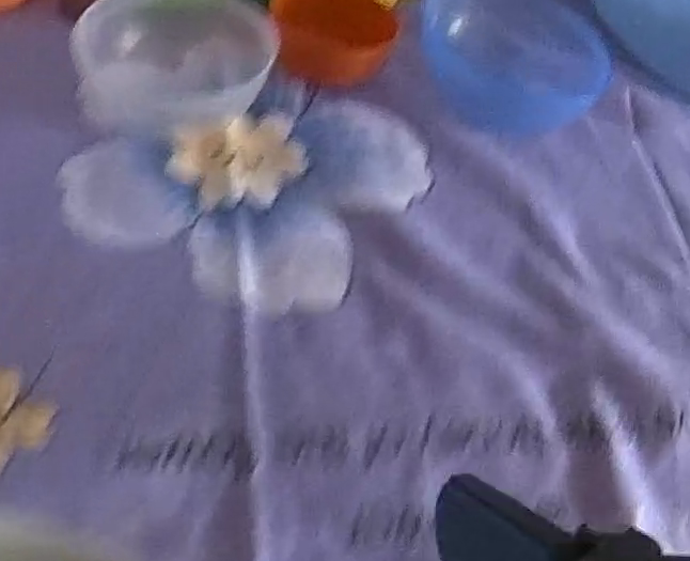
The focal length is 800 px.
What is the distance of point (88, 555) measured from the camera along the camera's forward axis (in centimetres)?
21.2

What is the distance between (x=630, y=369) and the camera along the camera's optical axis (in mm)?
323

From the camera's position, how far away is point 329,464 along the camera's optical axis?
26.9cm

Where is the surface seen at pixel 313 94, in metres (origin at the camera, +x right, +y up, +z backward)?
(-0.014, 0.093, -0.392)

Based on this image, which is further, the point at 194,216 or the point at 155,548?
the point at 194,216

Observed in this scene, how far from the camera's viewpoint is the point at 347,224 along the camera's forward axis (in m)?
0.340

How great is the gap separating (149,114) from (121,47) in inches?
1.68

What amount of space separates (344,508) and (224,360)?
0.229 ft

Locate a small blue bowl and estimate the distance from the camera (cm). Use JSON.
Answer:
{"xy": [512, 50], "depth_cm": 43.5}

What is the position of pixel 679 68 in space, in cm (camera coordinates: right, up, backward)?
(21.3, 12.8, -45.2)

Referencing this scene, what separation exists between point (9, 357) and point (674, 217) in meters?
0.327

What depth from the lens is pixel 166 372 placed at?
278 millimetres

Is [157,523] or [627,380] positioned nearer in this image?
[157,523]

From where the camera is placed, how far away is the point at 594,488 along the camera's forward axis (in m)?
0.284

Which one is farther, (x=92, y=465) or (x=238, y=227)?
(x=238, y=227)

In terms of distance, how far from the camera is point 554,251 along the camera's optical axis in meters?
0.358

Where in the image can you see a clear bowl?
[171,50]

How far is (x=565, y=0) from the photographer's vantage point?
1.668 ft

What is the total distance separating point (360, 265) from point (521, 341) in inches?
2.90
